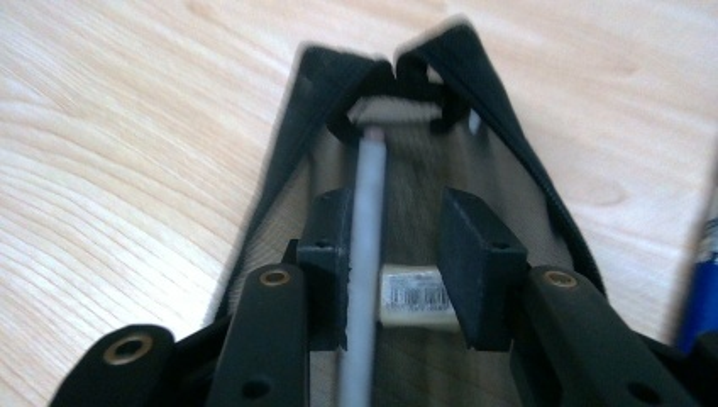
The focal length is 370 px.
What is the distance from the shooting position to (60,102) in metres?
0.21

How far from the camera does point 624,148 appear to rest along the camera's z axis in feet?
0.54

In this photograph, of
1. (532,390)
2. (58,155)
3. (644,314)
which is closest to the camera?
(532,390)

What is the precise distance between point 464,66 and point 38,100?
0.804 ft

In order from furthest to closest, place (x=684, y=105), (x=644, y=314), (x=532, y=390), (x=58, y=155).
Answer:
(x=58, y=155), (x=684, y=105), (x=644, y=314), (x=532, y=390)

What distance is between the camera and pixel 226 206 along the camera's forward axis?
18.1 cm

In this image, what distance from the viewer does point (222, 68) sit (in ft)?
0.68

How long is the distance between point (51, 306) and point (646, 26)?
32.2cm

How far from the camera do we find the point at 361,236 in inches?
6.42

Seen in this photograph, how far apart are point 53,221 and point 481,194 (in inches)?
8.57

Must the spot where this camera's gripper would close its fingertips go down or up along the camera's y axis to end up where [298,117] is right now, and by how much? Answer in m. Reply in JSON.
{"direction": "up", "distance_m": 0.034}

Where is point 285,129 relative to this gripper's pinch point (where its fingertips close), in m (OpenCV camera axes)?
(-0.032, -0.030, 0.006)

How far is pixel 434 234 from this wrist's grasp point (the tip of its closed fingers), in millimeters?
58

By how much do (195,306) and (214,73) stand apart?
125 millimetres

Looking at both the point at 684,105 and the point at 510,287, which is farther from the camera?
the point at 684,105

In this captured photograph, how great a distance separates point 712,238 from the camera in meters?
0.14

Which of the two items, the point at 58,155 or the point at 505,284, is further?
the point at 58,155

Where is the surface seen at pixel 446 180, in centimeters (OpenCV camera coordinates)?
(4.1, -1.0, 17.1)

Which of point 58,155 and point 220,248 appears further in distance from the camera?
point 58,155

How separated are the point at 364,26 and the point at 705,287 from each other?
0.19 m

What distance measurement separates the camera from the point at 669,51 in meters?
0.17

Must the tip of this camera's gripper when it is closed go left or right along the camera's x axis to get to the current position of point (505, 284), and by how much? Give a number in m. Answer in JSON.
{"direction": "right", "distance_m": 0.020}

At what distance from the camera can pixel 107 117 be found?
0.21 meters

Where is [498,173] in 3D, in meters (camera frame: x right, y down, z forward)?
(0.064, -0.013, 0.168)

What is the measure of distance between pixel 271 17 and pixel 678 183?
0.22 metres

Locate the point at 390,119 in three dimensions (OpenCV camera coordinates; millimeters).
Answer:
(16, -41, 182)

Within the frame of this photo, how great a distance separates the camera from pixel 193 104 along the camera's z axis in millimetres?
201
